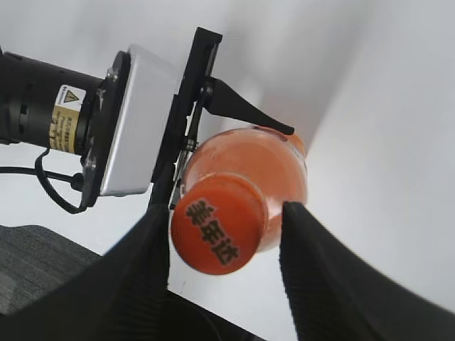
| range to the orange cap seen at x=218, y=219 from gripper tips | 1.4cm |
| the bottle lateral position vs fingertips | right by 0.5cm |
| hand-cam up/down offset from the gripper's centerline to the bottle | up by 1.8cm |
